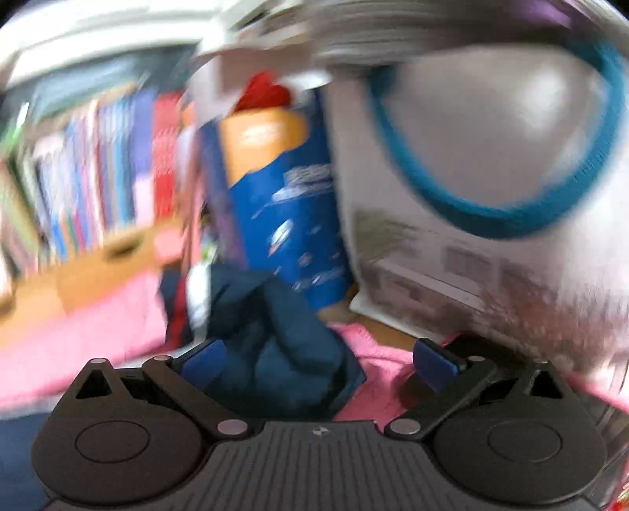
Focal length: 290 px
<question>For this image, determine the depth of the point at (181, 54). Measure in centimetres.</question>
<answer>Approximately 50.5 centimetres.</answer>
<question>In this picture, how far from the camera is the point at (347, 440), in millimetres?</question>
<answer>Approximately 53 millimetres.</answer>
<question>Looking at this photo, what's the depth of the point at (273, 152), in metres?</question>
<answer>Approximately 0.224 metres.</answer>
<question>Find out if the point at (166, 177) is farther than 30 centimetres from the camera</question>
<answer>Yes.</answer>
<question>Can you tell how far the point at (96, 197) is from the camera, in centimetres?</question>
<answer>Approximately 34.1 centimetres.</answer>
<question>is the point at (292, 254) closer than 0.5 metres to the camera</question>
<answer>Yes.</answer>
